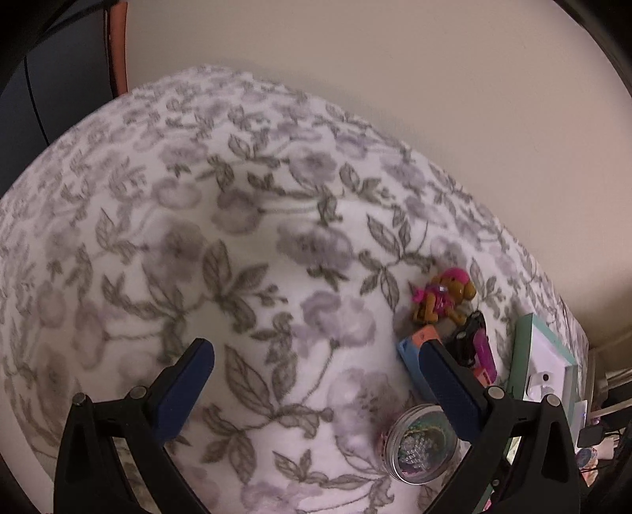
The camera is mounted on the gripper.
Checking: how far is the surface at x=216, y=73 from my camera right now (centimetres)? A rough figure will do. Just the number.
39

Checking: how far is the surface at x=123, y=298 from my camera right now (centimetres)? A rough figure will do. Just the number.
16

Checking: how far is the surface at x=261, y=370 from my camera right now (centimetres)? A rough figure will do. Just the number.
17

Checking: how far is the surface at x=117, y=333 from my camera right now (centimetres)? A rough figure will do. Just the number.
15

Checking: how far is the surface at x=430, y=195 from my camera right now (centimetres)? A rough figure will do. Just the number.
31

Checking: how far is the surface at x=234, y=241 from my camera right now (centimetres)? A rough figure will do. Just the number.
21

